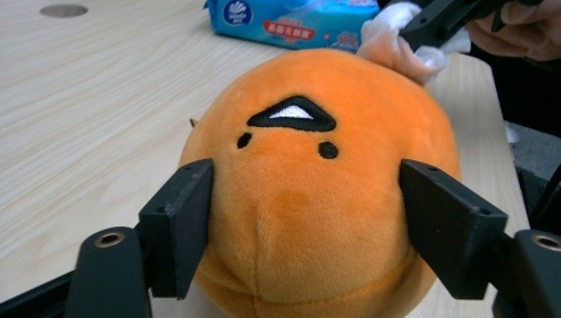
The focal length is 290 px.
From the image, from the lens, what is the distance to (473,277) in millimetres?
65

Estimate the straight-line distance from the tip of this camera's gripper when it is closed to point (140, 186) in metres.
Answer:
0.116

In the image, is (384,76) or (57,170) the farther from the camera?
(57,170)

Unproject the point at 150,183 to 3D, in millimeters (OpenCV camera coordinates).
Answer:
(-82, 15, 180)

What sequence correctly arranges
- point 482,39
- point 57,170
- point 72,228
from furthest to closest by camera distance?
point 482,39, point 57,170, point 72,228

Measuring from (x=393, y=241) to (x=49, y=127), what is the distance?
0.237 m

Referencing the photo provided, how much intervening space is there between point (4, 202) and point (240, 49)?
0.252m

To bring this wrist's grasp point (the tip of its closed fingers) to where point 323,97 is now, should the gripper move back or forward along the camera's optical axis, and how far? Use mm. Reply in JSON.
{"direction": "back", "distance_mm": 23}

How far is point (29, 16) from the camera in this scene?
12.85 inches

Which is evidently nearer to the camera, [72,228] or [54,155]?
[72,228]

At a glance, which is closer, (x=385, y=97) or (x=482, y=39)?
(x=385, y=97)

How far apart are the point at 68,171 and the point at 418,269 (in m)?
0.199

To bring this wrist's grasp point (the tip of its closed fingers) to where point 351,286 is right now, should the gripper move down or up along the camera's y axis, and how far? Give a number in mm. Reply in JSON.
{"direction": "down", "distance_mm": 25}

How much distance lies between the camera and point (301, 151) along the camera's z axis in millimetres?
82

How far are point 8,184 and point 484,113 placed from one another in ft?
1.325

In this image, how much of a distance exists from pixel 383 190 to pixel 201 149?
6.0 cm

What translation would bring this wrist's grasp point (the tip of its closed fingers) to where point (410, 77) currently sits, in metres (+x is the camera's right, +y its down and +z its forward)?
(0.055, -0.048, 0.028)

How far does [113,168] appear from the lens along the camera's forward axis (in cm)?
18.5

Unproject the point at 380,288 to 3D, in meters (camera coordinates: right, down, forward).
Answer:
(0.027, 0.034, 0.076)

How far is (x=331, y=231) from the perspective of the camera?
0.074m

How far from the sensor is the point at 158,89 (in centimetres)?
25.5

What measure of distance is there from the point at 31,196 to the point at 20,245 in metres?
0.032

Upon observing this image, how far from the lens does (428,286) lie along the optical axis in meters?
0.092

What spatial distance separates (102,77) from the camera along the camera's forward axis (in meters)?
0.257

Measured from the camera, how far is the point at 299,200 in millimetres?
77

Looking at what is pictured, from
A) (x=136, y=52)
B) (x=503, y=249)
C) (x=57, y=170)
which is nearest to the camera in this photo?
(x=503, y=249)

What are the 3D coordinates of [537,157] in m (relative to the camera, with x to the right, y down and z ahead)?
(1.247, -0.011, 1.381)
